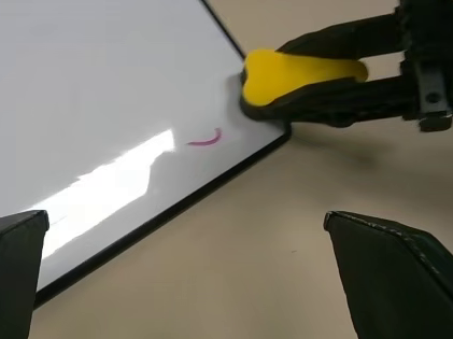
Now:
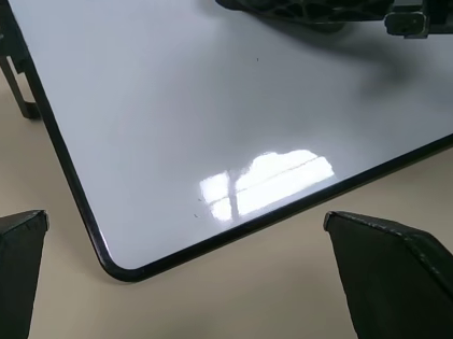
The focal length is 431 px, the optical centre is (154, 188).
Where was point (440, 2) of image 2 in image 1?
moved
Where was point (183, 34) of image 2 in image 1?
out of view
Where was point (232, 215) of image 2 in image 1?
out of view
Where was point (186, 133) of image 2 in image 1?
out of view
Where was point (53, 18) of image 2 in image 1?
out of view
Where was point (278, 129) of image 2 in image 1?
[6, 212]
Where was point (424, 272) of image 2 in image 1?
on the gripper
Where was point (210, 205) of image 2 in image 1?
out of view
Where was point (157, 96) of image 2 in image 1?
out of view
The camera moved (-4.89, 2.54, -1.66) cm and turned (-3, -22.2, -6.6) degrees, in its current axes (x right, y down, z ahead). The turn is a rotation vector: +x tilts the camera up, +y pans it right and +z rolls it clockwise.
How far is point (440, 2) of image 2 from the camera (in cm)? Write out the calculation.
Same point in image 1: it moved, so can't triangulate
Depth ≈ 15.1 cm
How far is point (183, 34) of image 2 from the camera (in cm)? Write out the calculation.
Same point in image 1: out of view, so can't triangulate
Depth ≈ 21.0 cm
